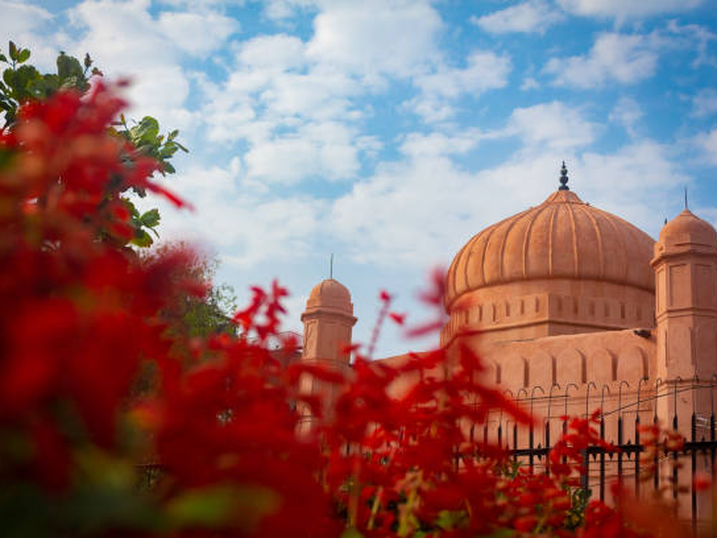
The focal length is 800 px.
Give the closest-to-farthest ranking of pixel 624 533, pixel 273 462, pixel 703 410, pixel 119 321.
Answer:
pixel 119 321, pixel 273 462, pixel 624 533, pixel 703 410

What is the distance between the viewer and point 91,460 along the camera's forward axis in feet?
2.34

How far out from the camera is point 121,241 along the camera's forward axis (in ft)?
10.0

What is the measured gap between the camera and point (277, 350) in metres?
2.04

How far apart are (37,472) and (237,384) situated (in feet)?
2.28

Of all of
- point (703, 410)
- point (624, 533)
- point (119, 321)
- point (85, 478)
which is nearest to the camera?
point (85, 478)

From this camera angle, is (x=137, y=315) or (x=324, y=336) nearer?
(x=137, y=315)

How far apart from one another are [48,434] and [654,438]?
219 centimetres

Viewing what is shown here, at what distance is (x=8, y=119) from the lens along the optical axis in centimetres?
545

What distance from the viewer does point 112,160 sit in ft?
3.12

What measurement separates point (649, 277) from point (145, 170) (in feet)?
62.8

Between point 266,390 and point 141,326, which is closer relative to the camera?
point 141,326

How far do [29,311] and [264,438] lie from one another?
0.40 m

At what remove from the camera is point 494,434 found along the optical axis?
12.9m

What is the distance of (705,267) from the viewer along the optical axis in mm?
12803

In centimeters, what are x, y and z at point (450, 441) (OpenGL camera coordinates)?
(21, -40, -186)

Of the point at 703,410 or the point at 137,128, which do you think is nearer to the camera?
the point at 137,128

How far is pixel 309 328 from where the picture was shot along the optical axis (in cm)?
1562

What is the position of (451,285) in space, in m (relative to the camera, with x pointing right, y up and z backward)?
(2.41, -0.43, -20.89)

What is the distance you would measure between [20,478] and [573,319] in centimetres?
1812

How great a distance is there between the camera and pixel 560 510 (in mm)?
2489

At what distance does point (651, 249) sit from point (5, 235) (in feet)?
66.4

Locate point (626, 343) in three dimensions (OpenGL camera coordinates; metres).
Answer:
(4.70, -1.31, -14.17)
